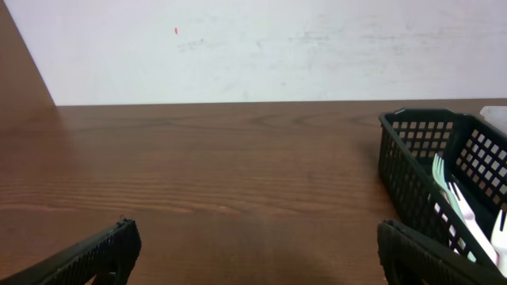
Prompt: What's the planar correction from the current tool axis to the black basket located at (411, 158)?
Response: 0.161 m right, then 0.058 m down

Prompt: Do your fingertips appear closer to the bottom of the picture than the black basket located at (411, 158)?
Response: yes

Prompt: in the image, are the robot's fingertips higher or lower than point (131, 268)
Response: higher

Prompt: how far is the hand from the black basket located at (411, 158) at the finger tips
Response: about 0.234 m

